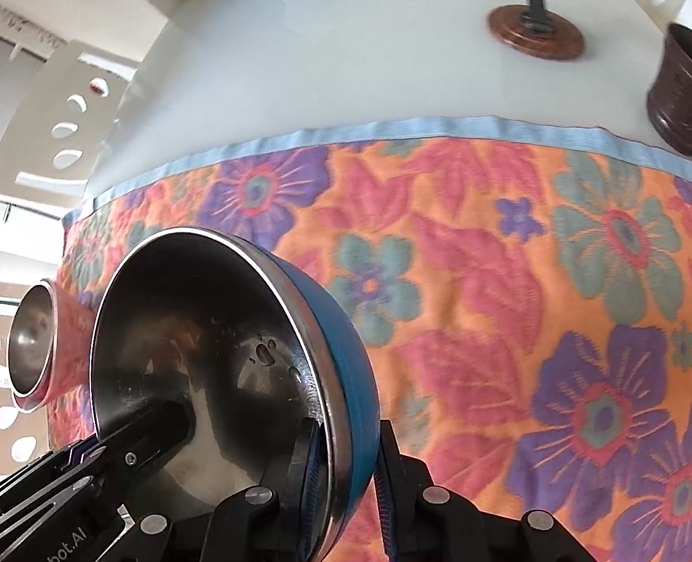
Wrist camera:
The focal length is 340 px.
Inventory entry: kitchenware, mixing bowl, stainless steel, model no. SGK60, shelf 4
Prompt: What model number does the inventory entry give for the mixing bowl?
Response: The model number given for the mixing bowl is SGK60.

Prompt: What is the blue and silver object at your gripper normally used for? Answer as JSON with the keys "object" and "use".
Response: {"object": "bowl", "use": "holding, mixing or serving food"}

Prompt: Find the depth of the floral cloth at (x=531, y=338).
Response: Approximately 16.2 centimetres.

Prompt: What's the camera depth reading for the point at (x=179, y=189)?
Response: Approximately 28.7 centimetres.

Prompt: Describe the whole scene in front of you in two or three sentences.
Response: Your black gripper is at the rim of a steel bowl with a blue outside, above a pale table with an orange, pink, purple and green floral cloth. Pink-sided steel containers are at the left, near a pale plastic chair with oval holes in it. A brown round base and a dark brown container are at the far side of the table.

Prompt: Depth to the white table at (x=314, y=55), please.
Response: Approximately 28.5 centimetres.

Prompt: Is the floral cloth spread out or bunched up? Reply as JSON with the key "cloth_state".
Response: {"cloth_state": "spread out"}

